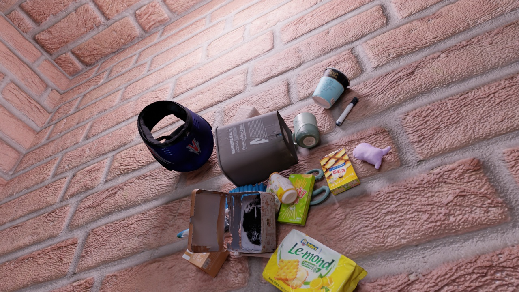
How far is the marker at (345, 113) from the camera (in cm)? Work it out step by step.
Edge pixels: (357, 97), (336, 125)
Physical size across the view ≈ 12.1 cm
Size in pixels = √((357 - 336)² + (125 - 97)²) = 35 px
Focal length ≈ 370 px
Distance from the camera = focal length × physical size / size in pixels = 370 × 12.1 / 35 = 127.9 cm
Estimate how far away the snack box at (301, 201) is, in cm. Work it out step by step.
Edge pixels: (303, 174), (291, 224)
Physical size across the view ≈ 15.6 cm
Size in pixels = √((303 - 291)² + (224 - 174)²) = 51 px
Distance from the camera = focal length × physical size / size in pixels = 370 × 15.6 / 51 = 113.2 cm
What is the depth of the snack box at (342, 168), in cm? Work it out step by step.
Edge pixels: (330, 153), (347, 190)
Physical size across the view ≈ 12.3 cm
Size in pixels = √((347 - 330)² + (190 - 153)²) = 41 px
Distance from the camera = focal length × physical size / size in pixels = 370 × 12.3 / 41 = 111.0 cm
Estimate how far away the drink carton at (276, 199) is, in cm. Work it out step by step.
Edge pixels: (268, 179), (277, 213)
Physical size across the view ≈ 11.1 cm
Size in pixels = √((277 - 268)² + (213 - 179)²) = 35 px
Distance from the camera = focal length × physical size / size in pixels = 370 × 11.1 / 35 = 117.3 cm
